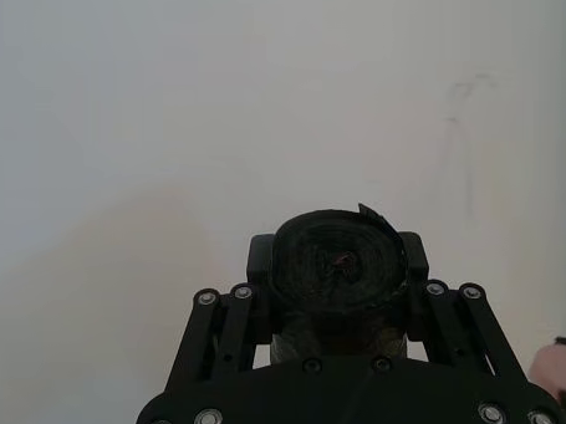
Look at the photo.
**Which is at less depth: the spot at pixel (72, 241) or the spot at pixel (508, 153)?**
spot at pixel (72, 241)

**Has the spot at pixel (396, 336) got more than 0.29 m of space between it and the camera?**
no

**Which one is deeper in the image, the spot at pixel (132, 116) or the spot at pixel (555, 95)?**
spot at pixel (555, 95)

